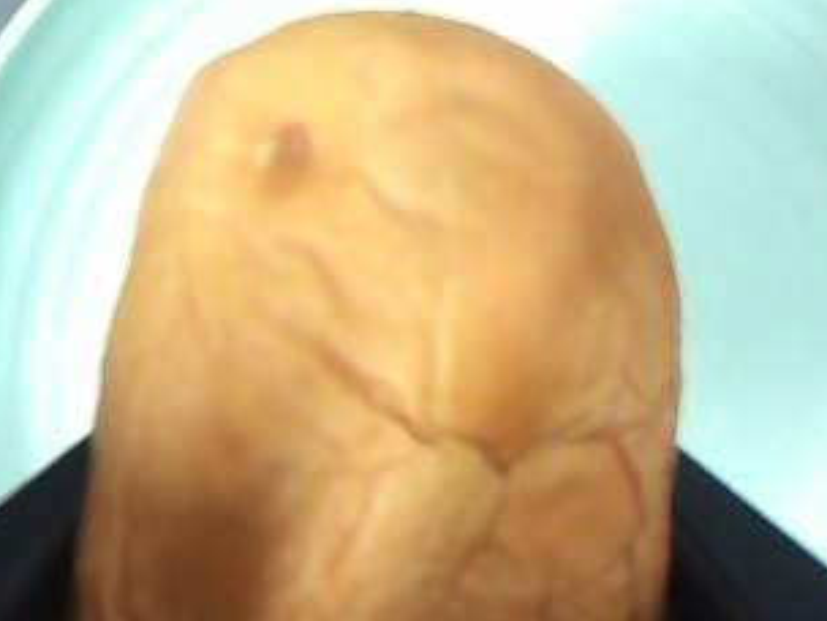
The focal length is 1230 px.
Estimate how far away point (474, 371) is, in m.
0.079
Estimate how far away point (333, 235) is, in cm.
8.2
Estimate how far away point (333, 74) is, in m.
0.089
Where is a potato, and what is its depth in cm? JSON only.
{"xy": [374, 559], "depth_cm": 7.6}
